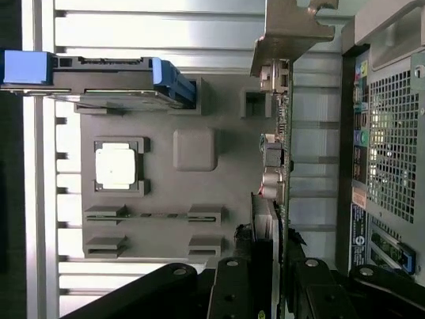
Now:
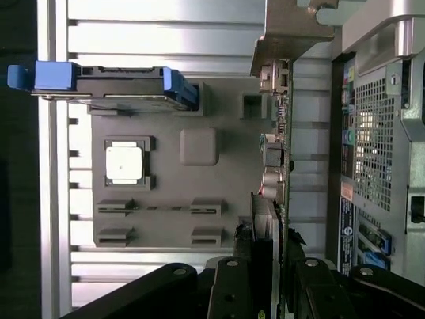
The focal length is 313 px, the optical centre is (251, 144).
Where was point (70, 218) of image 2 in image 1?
[58, 226]
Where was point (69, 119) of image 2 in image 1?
[56, 118]
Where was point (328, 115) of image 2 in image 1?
[338, 114]
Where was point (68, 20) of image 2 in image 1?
[55, 10]
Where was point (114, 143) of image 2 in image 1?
[104, 145]
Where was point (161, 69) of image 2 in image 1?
[151, 59]
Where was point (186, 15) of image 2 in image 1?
[184, 5]
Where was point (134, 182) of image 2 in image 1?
[127, 187]
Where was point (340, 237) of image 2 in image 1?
[351, 248]
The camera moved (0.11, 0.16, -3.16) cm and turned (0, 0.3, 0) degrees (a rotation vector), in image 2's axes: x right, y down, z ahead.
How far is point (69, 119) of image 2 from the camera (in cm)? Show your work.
Match in image 1: (56, 118)
Lens distortion: small
Without the rotation = (56, 118) rotated by (0, -0.3, 0) degrees = (54, 118)
Parallax in x = 54 - 69 = -15 px
Pixels from centre = 54 - 251 = -197 px
Depth = (focal length * move right - pixels from centre * move ahead) / parallax = (313 * 0.11 - (-197) * (-3.16)) / (-15) = (34.43 - 622.52) / (-15) = -588.09 / (-15) = 39.2 cm
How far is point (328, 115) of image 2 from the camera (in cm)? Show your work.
Match in image 1: (338, 114)
Lens distortion: small
Without the rotation = (338, 114) rotated by (0, -0.3, 0) degrees = (336, 114)
Parallax in x = 336 - 328 = 8 px, too small to triangulate
Depth ≈ 38.9 cm
